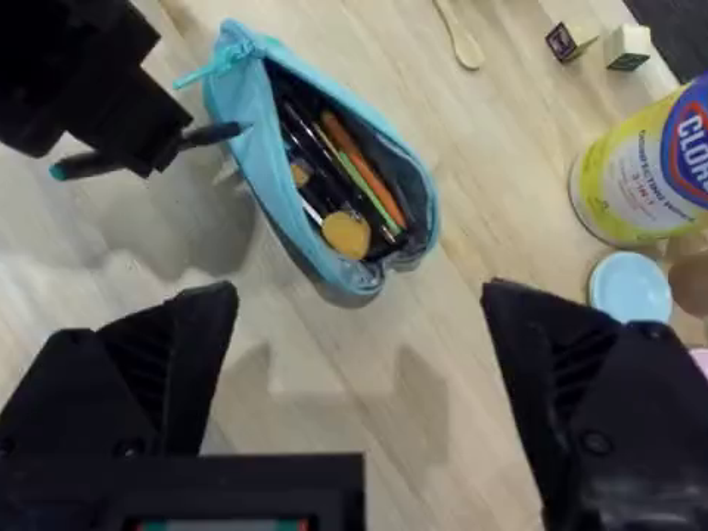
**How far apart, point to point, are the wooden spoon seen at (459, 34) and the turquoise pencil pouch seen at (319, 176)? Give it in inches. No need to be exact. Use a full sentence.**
The Euclidean distance from the wooden spoon seen at (459, 34) to the turquoise pencil pouch seen at (319, 176) measures 8 in.

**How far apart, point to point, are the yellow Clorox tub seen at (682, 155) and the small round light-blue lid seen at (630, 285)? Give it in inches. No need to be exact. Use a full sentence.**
The Euclidean distance from the yellow Clorox tub seen at (682, 155) to the small round light-blue lid seen at (630, 285) measures 6 in.

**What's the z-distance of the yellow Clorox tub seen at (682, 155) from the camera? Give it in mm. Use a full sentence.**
The estimated depth of the yellow Clorox tub seen at (682, 155) from the camera is 370 mm.

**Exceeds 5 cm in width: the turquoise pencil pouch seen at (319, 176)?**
yep

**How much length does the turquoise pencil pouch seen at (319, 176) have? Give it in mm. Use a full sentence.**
Tip to tip, the turquoise pencil pouch seen at (319, 176) measures about 215 mm.

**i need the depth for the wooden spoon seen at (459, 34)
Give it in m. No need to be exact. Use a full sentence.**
The camera sees the wooden spoon seen at (459, 34) at a depth of 0.50 m.

